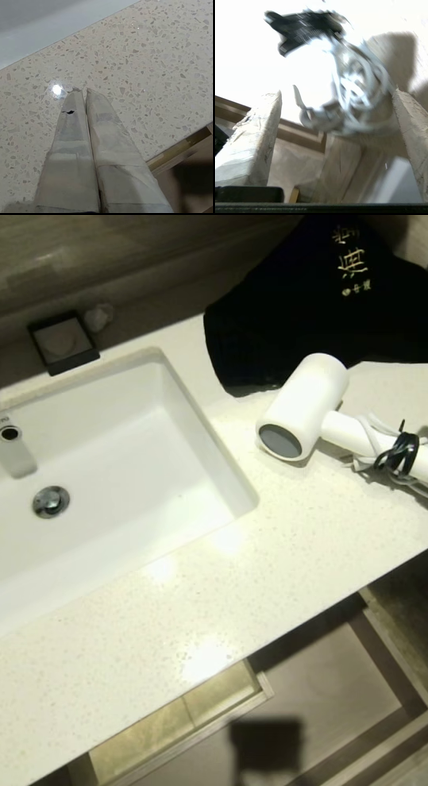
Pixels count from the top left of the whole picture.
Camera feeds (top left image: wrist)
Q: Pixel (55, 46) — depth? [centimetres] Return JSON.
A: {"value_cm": 23.3}
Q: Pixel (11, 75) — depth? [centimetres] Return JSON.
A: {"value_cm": 21.8}
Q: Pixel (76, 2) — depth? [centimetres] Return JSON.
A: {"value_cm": 43.3}
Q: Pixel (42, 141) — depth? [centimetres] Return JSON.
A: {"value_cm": 20.5}
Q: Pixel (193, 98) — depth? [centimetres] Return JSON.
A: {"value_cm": 23.8}
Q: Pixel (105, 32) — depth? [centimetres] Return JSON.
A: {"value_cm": 24.5}
